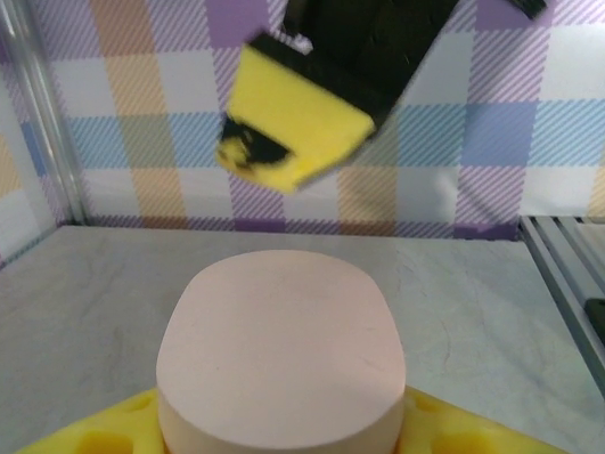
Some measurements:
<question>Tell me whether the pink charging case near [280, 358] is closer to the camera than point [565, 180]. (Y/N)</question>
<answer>Y</answer>
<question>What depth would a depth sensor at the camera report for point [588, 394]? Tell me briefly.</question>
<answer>Close to 36.8 centimetres.</answer>
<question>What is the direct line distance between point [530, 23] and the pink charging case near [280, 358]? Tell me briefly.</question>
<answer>Around 63.0 centimetres.</answer>
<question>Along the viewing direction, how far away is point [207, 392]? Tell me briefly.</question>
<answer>Depth: 5.9 centimetres.</answer>
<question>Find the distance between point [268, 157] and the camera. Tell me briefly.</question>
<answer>Looks like 14.8 centimetres.</answer>
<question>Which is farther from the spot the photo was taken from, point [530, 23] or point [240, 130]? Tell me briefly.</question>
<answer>Probably point [530, 23].</answer>
